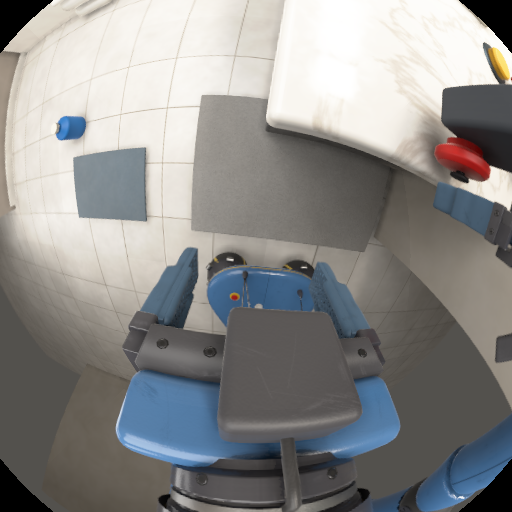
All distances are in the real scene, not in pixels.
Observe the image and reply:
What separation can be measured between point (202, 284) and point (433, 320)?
2591 mm

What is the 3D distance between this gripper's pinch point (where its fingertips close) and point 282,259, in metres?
0.999

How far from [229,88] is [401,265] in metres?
1.569

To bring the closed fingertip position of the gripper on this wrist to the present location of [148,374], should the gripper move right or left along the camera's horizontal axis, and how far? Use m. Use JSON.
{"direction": "left", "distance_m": 0.035}

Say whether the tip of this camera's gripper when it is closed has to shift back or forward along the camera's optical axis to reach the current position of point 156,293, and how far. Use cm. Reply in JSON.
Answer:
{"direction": "back", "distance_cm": 6.3}

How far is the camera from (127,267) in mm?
1161

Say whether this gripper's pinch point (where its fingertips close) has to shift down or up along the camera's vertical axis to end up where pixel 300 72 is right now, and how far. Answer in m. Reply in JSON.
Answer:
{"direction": "up", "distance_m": 0.190}

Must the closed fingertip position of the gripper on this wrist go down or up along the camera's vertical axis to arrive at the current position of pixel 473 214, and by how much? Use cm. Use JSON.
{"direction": "up", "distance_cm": 4.5}

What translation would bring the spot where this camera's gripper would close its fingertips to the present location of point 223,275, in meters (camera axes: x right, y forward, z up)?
(-0.147, 0.715, -0.077)

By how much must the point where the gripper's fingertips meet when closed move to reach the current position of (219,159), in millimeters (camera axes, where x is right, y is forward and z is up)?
(-175, 692, 471)

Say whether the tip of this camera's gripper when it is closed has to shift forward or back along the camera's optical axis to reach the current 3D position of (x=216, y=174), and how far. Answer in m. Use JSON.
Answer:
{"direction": "forward", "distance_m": 0.728}

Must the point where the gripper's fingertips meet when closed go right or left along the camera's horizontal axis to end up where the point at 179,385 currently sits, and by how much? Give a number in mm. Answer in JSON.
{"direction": "left", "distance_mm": 24}

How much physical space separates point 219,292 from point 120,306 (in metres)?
1.091

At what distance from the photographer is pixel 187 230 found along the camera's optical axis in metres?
1.046

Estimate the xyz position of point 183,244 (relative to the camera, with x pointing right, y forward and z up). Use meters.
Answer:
(-0.420, 1.087, 0.067)

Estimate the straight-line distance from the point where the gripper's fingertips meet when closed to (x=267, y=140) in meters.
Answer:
0.855

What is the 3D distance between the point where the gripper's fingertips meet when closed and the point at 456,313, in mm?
822

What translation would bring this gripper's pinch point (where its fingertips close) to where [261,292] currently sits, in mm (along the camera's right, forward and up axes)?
(25, 760, -161)

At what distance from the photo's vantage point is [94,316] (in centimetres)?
144.3

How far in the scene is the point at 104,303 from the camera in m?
1.342
